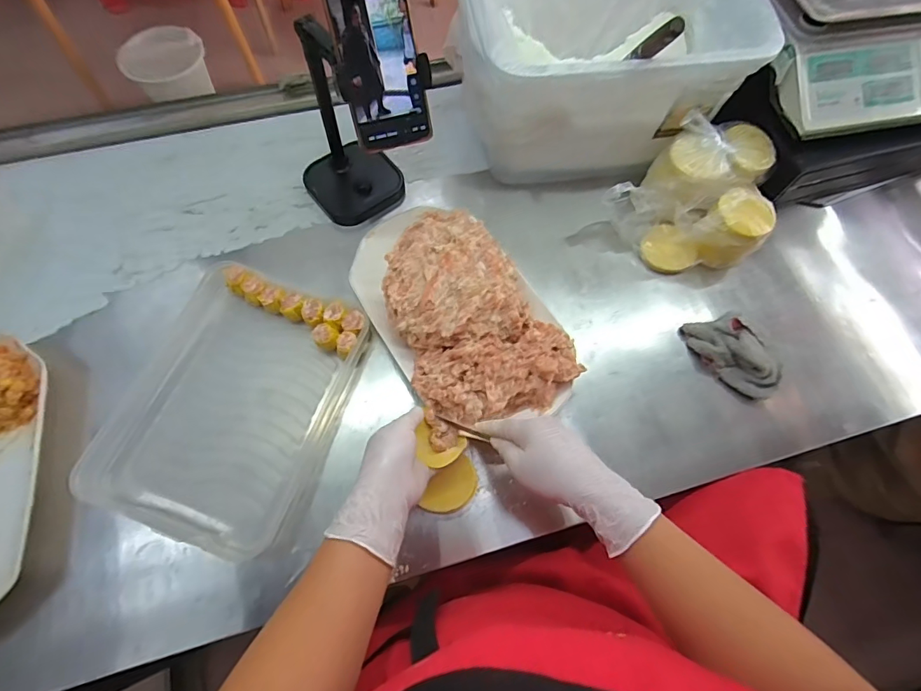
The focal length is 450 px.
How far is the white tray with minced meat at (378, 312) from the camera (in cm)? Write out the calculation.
Endpoints: (359, 242), (567, 402)
True size: about 32.1 cm
Size in the image = sqrt((567 - 359)^2 + (402 - 242)^2) = 262 px
Distance from the camera = focal length * true size / size in the image = 450 * 32.1 / 262 = 55.1 cm
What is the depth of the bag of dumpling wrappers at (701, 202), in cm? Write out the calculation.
Endpoints: (606, 200), (770, 201)
True size: about 22.3 cm
Size in the image = sqrt((770 - 606)^2 + (201 - 200)^2) = 164 px
Distance from the camera = focal length * true size / size in the image = 450 * 22.3 / 164 = 61.2 cm
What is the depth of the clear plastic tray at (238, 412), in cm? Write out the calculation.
Endpoints: (242, 265), (126, 517)
True size: about 32.3 cm
Size in the image = sqrt((242 - 126)^2 + (517 - 265)^2) = 277 px
Distance from the camera = focal length * true size / size in the image = 450 * 32.3 / 277 = 52.5 cm
